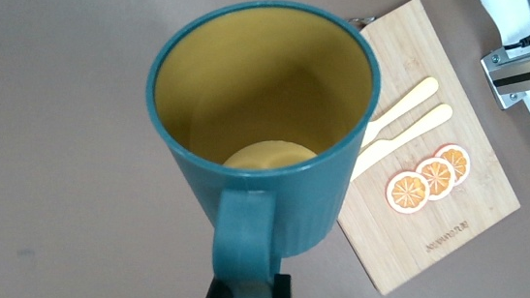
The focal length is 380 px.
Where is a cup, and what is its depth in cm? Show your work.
Position in the image: (265, 87)
Endpoints: (229, 7), (323, 237)
Size in the image = sqrt((323 - 229)^2 + (237 - 7)^2) = 248 px
Physical size: about 9.9 cm
Distance = focal length * physical size / size in the image = 380 * 9.9 / 248 = 15.2 cm
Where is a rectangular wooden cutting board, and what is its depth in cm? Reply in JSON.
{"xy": [395, 244], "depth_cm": 51.2}
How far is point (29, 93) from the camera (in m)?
0.450
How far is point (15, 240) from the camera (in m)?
0.457
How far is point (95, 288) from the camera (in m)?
0.474
